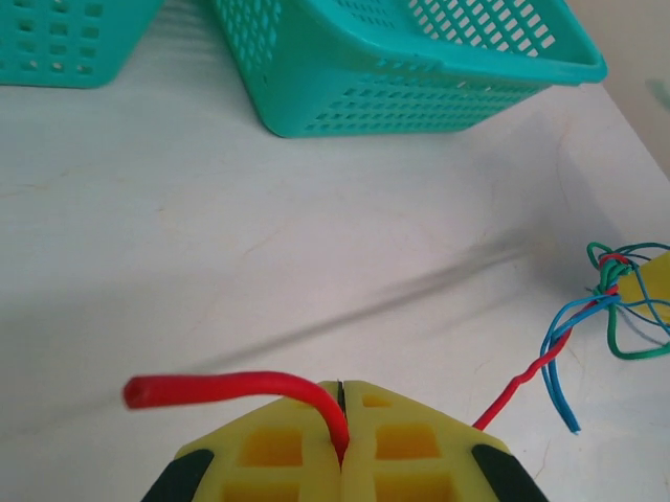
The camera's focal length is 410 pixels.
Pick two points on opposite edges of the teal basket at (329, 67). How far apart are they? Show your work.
Real size ~ 24.4 cm
Edges: (239, 68), (605, 68)
Size in pixels = 605 - 239 = 366 px
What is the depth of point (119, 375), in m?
0.16
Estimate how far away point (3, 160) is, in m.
0.17
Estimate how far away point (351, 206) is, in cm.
25.6
